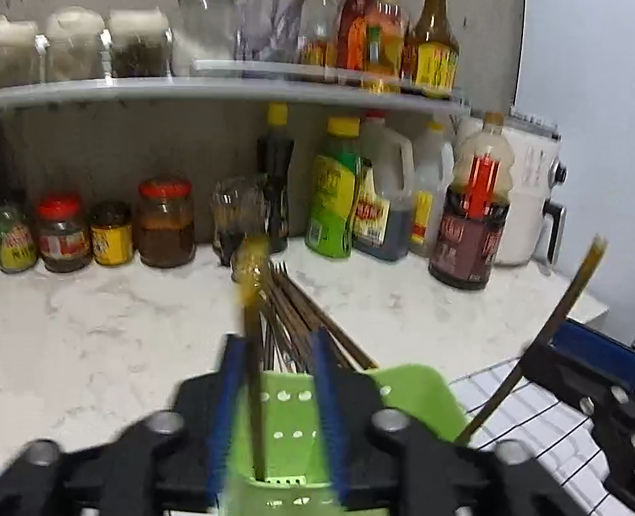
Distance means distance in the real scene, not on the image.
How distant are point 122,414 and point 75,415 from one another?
4.8cm

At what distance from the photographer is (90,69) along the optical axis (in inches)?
16.40

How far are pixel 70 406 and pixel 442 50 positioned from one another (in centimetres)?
71.4

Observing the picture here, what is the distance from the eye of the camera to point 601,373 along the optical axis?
0.120 m

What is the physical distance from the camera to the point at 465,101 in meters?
0.651

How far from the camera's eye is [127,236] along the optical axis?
57.5 cm

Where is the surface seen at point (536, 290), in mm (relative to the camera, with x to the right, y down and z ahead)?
(424, 63, 697)

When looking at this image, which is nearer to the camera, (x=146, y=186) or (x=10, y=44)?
(x=10, y=44)

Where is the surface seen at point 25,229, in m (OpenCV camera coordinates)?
(-0.441, -0.042, 0.497)

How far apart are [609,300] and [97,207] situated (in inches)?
38.53

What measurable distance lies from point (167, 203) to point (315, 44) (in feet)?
1.079

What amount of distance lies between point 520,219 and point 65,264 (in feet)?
2.615

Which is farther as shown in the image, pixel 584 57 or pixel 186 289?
pixel 584 57

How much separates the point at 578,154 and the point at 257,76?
0.675 metres

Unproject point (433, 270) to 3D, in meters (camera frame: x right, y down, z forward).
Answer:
(0.203, 0.023, 0.690)

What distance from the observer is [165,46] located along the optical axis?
1.484 feet

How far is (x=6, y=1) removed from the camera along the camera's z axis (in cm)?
37.0

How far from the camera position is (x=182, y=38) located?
457 mm

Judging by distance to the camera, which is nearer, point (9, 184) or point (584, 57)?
point (9, 184)

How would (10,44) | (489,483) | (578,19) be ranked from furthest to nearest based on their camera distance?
(578,19), (10,44), (489,483)

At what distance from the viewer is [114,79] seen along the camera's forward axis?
17.19 inches

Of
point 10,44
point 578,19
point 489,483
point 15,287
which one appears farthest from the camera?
point 578,19

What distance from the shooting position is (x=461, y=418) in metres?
0.215
